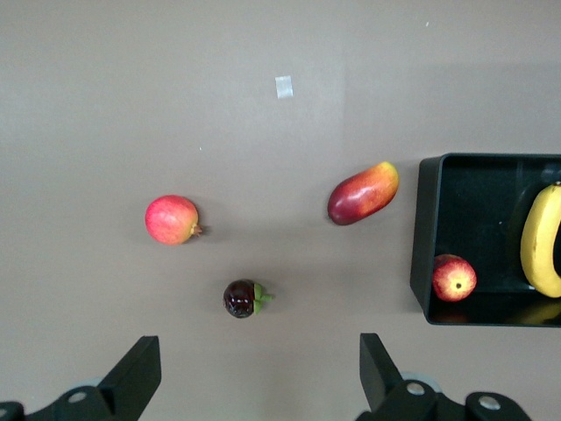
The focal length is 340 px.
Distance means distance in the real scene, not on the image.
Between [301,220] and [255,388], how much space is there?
0.33 m

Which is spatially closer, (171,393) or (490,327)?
(490,327)

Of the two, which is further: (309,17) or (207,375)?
(207,375)

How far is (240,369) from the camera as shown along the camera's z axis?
2.004ft

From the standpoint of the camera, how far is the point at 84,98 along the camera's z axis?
1.748 feet

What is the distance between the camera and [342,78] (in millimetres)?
512

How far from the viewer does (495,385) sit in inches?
23.57

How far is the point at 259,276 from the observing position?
1.890 ft

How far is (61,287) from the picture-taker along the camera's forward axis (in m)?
0.60

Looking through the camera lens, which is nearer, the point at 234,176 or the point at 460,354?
the point at 234,176

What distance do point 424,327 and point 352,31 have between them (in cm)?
49.5

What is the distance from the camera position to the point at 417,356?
594mm

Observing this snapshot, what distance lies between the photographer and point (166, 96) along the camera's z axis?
0.53m

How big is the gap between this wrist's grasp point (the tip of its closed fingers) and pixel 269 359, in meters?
0.48

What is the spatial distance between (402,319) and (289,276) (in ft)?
0.69

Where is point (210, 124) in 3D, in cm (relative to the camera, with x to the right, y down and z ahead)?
(-11.3, -14.1, 53.1)

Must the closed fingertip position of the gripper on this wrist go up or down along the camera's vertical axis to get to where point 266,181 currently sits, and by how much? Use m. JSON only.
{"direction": "up", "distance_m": 0.114}

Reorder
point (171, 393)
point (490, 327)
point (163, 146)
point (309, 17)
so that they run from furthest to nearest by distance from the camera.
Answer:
1. point (171, 393)
2. point (490, 327)
3. point (163, 146)
4. point (309, 17)

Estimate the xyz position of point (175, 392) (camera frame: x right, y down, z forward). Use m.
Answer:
(-0.199, 0.330, 0.625)

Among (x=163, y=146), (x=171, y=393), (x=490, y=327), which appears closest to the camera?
(x=163, y=146)

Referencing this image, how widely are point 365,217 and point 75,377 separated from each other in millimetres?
606

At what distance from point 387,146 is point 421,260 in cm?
18.4

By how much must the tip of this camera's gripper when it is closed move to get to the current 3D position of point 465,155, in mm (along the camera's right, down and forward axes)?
(250, -139, 278)

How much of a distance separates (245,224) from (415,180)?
28.1 cm

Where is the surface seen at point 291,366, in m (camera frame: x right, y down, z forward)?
(0.015, 0.271, 0.605)

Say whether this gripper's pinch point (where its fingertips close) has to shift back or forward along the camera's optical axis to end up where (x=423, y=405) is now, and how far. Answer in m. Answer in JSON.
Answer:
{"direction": "back", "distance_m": 0.067}

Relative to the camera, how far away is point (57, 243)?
58.0 cm
